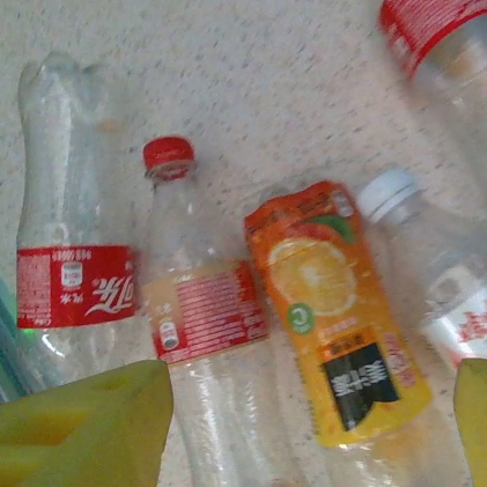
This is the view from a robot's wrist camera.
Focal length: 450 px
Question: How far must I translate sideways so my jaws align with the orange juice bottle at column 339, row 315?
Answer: Right by 0.5 inches.

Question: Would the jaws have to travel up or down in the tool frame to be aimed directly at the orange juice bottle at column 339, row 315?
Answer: Down.

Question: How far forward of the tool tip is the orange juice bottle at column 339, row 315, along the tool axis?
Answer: Approx. 4.0 inches.

